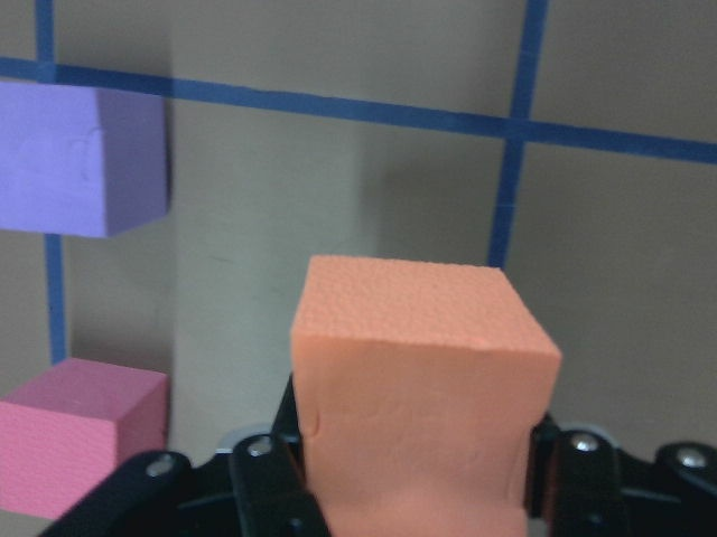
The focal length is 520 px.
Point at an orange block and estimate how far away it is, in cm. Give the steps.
Pixel: (427, 366)
Edges: (296, 396), (549, 396)
Span in pixels = 549 − 296 = 253 px
Real span ≈ 5.6 cm
Distance = focal length × real span / span in pixels = 520 × 5.6 / 253 = 11.5 cm
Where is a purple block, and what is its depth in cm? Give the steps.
Pixel: (83, 151)
Edges: (83, 87), (83, 235)
Span in pixels = 235 − 87 = 148 px
Real span ≈ 6.1 cm
Distance = focal length × real span / span in pixels = 520 × 6.1 / 148 = 21.4 cm
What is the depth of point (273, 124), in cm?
26.5
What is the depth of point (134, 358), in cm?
30.0
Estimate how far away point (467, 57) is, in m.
0.250
